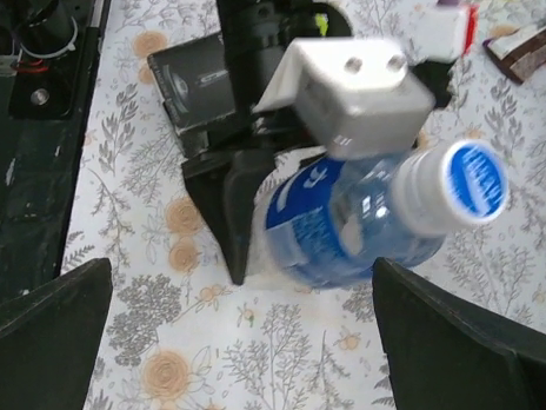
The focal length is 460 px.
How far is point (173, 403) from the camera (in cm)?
39.0
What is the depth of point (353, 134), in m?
0.170
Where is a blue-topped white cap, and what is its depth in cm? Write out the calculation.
Pixel: (450, 187)
Opposite edges: (395, 202), (505, 174)
Size in the image = √((505 − 395)² + (202 − 174)²) = 114 px
Real size ≈ 3.7 cm
Depth = focal length × real size ÷ size in the image = 460 × 3.7 ÷ 114 = 14.9 cm
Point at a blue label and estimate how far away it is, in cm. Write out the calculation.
Pixel: (475, 172)
Opposite edges: (477, 145), (477, 217)
Size in the image = 217 − 145 = 72 px
Real size ≈ 2.4 cm
Depth = focal length × real size ÷ size in the image = 460 × 2.4 ÷ 72 = 15.3 cm
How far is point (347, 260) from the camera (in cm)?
19.5
